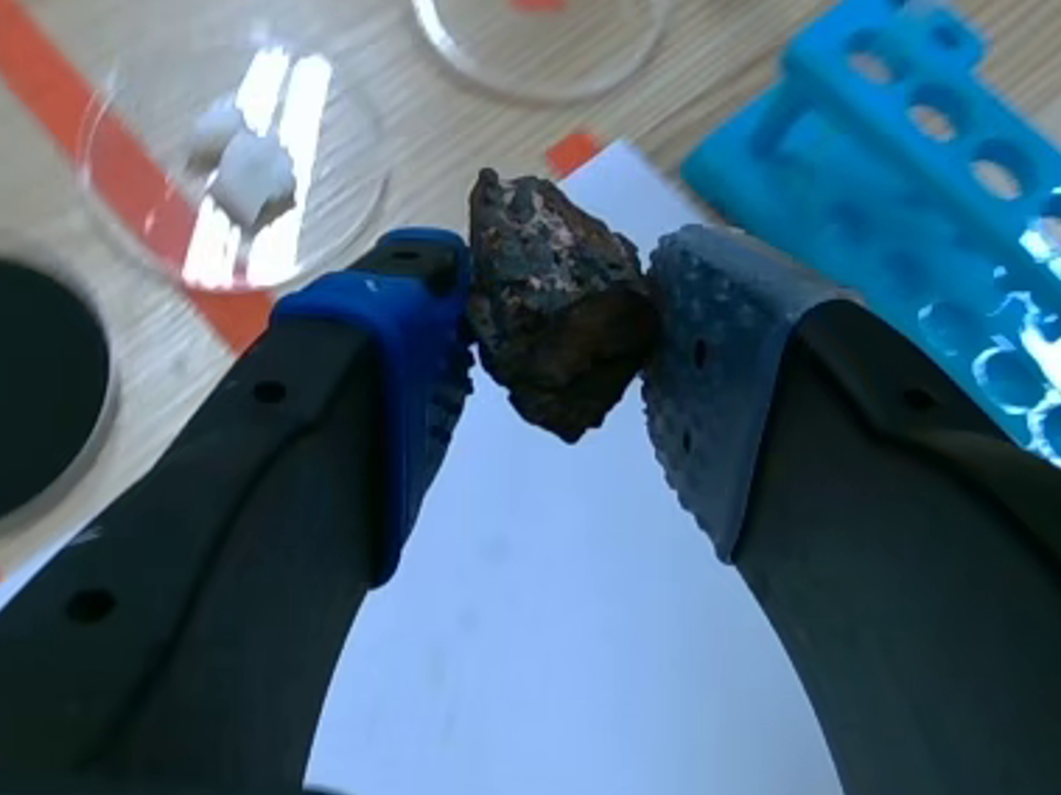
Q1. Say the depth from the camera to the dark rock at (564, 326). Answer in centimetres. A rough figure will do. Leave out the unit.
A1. 13

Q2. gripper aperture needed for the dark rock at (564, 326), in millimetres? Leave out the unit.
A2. 26

